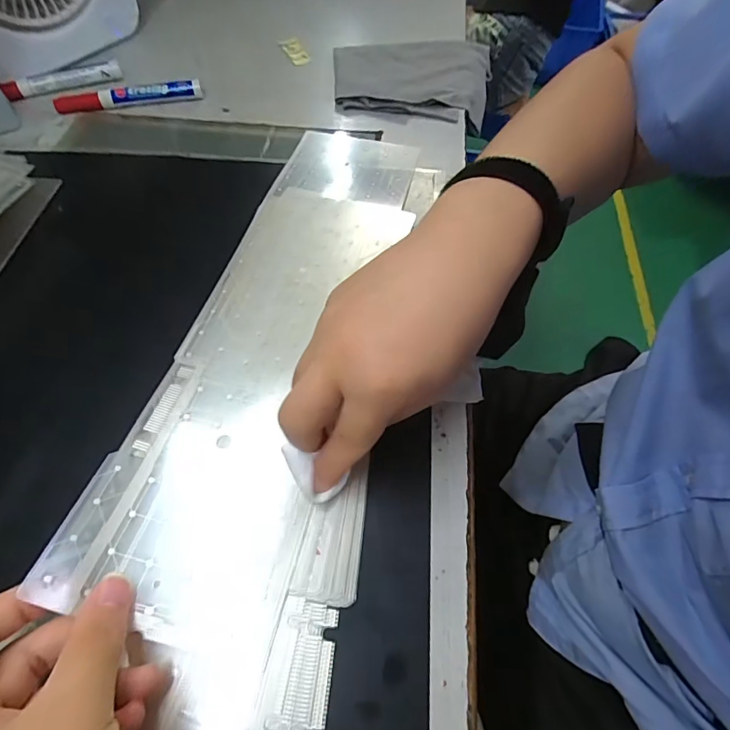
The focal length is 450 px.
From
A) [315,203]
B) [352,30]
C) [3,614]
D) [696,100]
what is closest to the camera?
[3,614]

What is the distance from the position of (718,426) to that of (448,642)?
0.207 meters

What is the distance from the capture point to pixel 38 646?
188 mm

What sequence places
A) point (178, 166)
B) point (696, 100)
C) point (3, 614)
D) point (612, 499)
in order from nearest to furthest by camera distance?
point (3, 614), point (696, 100), point (612, 499), point (178, 166)

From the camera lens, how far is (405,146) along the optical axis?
432 mm

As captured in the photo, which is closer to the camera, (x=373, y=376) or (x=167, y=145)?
(x=373, y=376)

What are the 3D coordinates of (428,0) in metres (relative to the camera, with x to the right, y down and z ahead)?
(0.089, -0.506, 0.620)

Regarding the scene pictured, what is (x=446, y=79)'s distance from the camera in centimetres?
48.1

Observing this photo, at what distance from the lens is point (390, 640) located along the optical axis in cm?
21.0

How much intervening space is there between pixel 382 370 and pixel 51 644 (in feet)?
0.600

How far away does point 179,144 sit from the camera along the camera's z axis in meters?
0.420

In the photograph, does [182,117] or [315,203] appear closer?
[315,203]

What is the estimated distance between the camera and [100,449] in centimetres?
26.6

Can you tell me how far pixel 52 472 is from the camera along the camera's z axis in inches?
10.31

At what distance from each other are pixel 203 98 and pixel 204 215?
0.427 ft

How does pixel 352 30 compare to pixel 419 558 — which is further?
pixel 352 30

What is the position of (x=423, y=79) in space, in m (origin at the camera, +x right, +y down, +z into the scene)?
(0.063, -0.307, 0.481)

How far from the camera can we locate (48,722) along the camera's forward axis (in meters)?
0.148

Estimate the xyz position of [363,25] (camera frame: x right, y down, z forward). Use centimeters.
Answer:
(-0.2, -46.7, 61.5)

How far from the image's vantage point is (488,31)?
3.596 feet

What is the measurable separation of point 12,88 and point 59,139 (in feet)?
0.303

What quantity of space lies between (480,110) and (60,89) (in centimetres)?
44.3

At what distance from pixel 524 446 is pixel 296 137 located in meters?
0.387
